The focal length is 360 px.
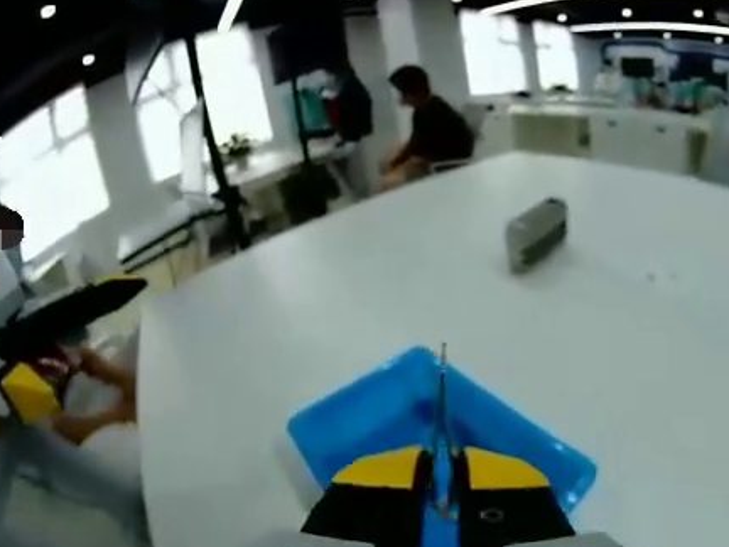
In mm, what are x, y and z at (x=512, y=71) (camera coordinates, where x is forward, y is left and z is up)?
(4816, -2250, 3346)

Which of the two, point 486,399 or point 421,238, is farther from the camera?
point 421,238

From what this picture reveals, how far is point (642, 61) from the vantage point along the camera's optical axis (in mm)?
3149

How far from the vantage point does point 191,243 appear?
372.7 cm

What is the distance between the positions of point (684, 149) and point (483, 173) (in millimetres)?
1831

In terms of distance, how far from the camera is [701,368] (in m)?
0.201

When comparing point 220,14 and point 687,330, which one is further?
point 220,14

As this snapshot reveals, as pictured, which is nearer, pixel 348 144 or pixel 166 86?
pixel 348 144

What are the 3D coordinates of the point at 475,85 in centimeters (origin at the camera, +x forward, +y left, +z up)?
(459.6, -151.6, 281.4)

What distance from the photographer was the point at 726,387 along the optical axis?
0.562ft

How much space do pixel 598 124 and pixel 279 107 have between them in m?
3.417

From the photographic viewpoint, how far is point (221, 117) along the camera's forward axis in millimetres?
3620

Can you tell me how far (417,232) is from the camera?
622 millimetres

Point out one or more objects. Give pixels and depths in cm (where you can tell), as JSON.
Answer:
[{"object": "container", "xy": [383, 433], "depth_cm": 26.5}, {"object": "tweezers", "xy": [439, 409]}]

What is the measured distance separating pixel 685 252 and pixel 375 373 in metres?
0.462

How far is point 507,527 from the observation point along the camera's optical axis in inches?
2.20

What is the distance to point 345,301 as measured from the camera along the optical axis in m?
0.470

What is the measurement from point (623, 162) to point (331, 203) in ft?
6.887
